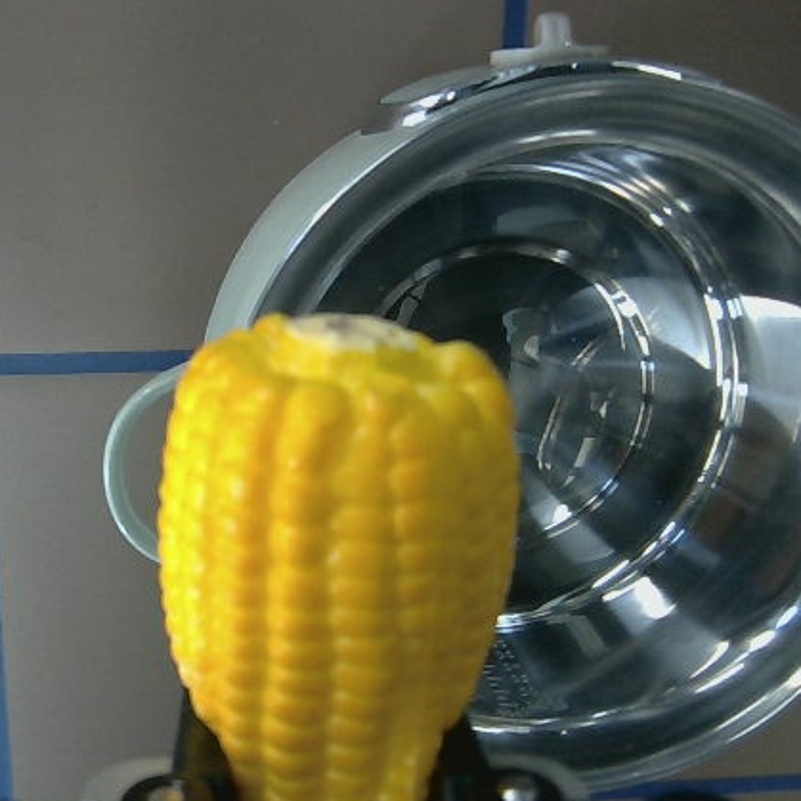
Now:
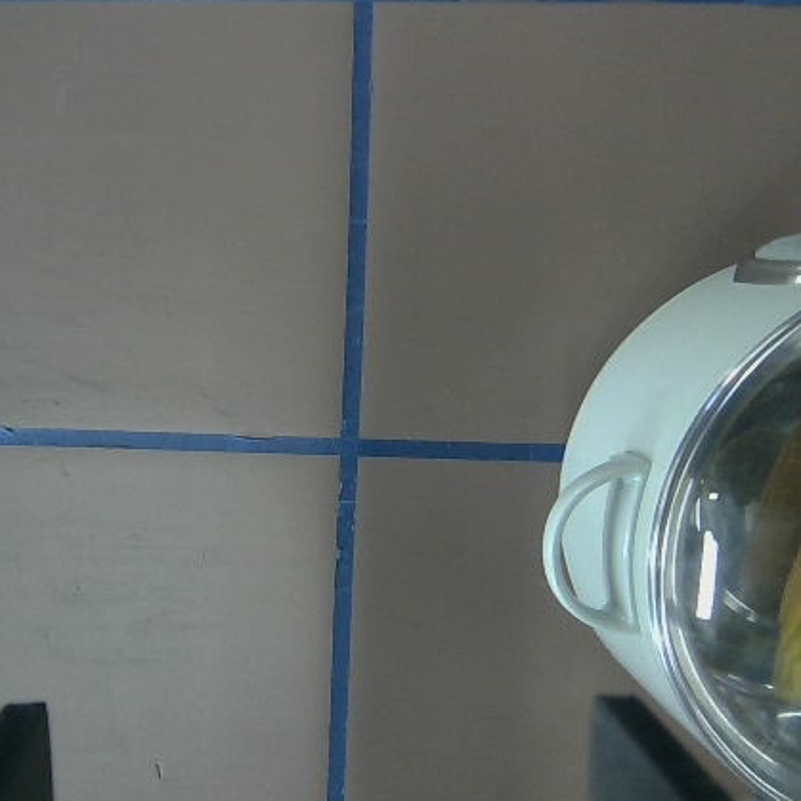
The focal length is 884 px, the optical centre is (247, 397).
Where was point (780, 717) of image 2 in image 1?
hidden
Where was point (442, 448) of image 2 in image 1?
[82, 361]
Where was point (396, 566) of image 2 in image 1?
[42, 502]
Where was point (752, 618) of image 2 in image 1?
hidden
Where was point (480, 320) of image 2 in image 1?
[112, 204]
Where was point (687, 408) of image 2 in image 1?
[251, 302]
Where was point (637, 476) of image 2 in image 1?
hidden
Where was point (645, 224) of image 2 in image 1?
[299, 80]
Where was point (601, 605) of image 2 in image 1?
hidden
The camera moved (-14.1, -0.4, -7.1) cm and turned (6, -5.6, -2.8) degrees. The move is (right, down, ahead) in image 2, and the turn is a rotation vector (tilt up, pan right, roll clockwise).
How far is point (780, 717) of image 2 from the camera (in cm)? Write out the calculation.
Match in image 1: hidden, so can't triangulate
Depth by eye ≈ 40.3 cm
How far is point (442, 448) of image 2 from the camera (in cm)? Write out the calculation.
Match in image 1: (82, 361)
Lens distortion: small
Without the rotation = (82, 361) rotated by (-6, 5.6, 2.8) degrees = (170, 448)
Parallax in x = 170 − 442 = -272 px
Pixels from centre = 170 − 247 = -77 px
Depth = (focal length × move right − pixels from centre × move ahead) / parallax = (884 × (-14.1) − (-77) × (-7.1)) / (-272) = (-12464.4 − 546.7) / (-272) = -13011.1 / (-272) = 47.8 cm
